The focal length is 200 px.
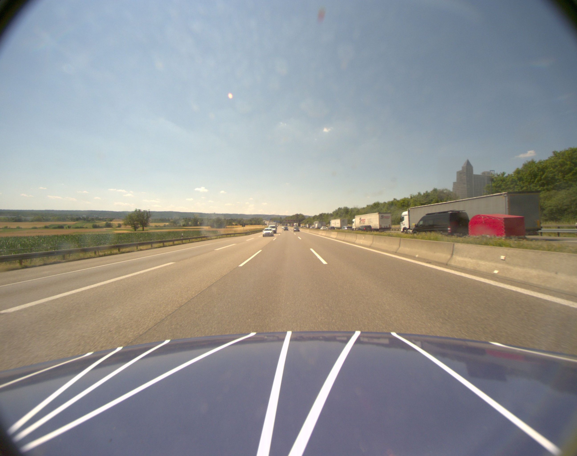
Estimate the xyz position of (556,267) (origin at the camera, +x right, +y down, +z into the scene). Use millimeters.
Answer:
(5741, 807, 4365)

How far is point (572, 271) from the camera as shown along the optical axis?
13.4ft

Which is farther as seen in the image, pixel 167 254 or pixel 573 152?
pixel 573 152

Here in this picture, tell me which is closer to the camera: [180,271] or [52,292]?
[52,292]

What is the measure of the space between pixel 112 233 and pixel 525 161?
7946 cm

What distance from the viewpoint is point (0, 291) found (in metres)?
6.42

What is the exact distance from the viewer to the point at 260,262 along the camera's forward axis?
1011cm

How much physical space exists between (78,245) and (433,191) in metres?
76.1

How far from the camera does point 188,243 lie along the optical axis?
26.1 meters

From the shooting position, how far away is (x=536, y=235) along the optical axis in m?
13.1

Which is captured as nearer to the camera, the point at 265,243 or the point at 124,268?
the point at 124,268

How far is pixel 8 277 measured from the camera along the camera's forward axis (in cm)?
885

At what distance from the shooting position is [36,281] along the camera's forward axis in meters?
7.68

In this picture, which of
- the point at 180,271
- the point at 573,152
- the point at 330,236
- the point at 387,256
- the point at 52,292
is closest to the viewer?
the point at 52,292

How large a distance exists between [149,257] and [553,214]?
4816 centimetres

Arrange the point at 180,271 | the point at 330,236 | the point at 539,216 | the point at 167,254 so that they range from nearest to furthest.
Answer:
the point at 180,271, the point at 167,254, the point at 539,216, the point at 330,236

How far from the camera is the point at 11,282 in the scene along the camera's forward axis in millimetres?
7676

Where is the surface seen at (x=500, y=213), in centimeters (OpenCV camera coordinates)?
(1774, -139, 1703)

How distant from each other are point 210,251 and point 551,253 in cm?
1714

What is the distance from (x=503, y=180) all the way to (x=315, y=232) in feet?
125

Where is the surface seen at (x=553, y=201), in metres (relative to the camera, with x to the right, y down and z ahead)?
(36.65, -4.00, 28.10)

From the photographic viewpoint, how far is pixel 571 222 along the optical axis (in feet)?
72.1

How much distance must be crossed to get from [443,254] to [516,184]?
48.1m
